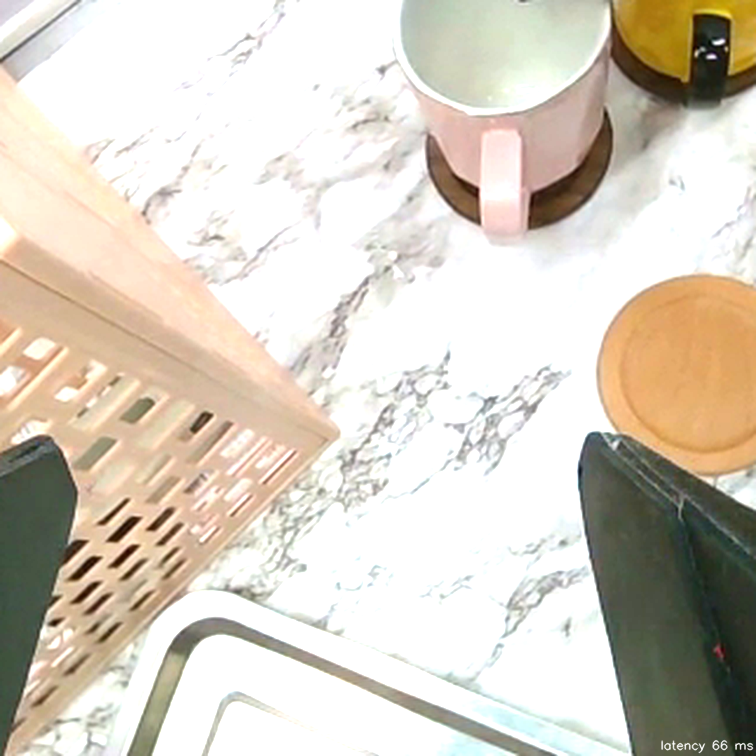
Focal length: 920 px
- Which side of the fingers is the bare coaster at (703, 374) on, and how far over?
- right 15.7 centimetres
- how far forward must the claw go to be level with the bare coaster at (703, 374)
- 16.6 centimetres
